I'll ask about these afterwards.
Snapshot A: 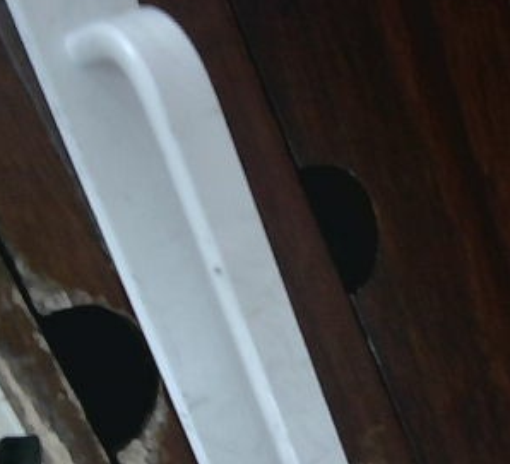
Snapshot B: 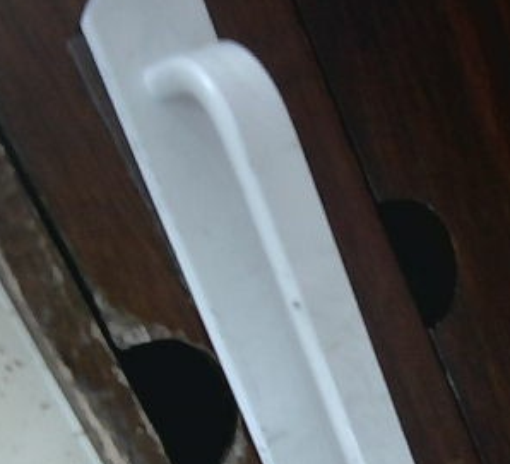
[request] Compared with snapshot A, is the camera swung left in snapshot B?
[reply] Yes
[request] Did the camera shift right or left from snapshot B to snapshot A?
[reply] Right
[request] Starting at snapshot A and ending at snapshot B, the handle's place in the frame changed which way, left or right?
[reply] Right
